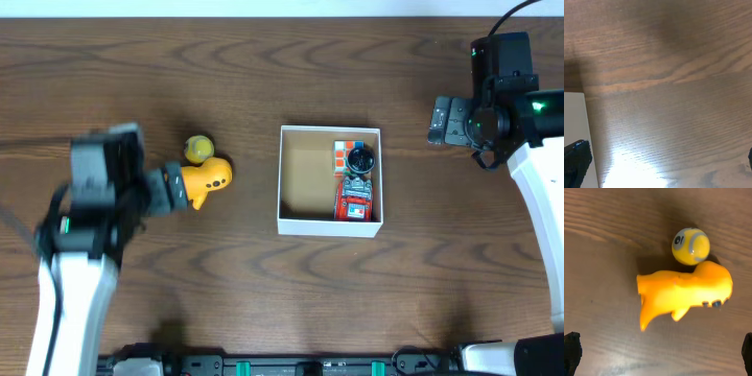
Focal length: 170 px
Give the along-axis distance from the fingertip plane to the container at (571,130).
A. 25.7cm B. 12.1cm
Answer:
B
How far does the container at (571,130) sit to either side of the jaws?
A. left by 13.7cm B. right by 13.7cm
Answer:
A
